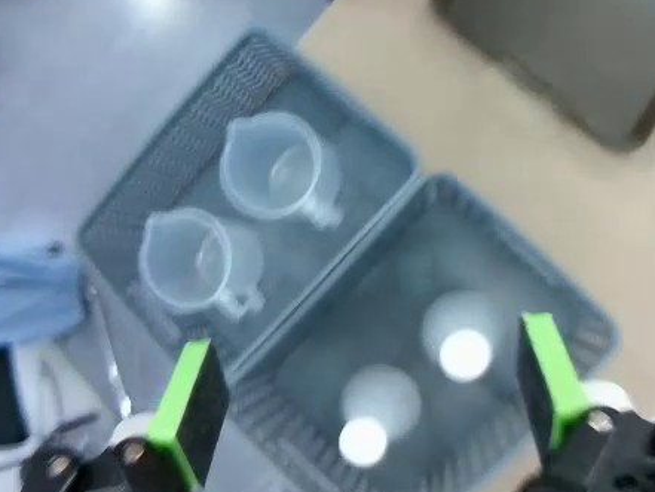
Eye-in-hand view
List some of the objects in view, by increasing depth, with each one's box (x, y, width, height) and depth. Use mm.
gray plastic basket: [79, 33, 340, 331], 581 mm
clear plastic measuring cup: [220, 111, 123, 118], 603 mm
clear plastic measuring cup: [138, 208, 126, 113], 606 mm

